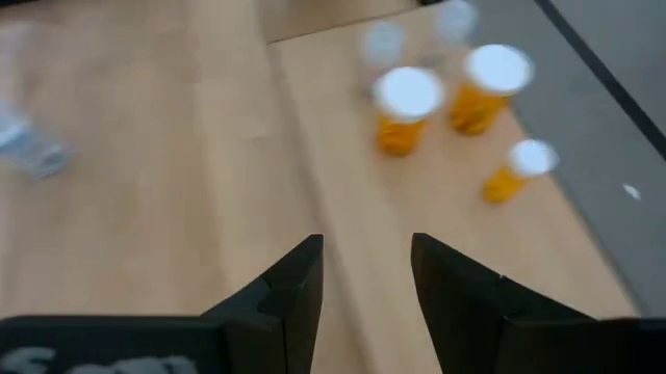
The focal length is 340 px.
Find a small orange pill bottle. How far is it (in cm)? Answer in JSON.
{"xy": [408, 91], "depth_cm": 24.0}
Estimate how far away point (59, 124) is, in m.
0.373
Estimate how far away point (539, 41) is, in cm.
151.6
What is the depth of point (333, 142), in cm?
30.2
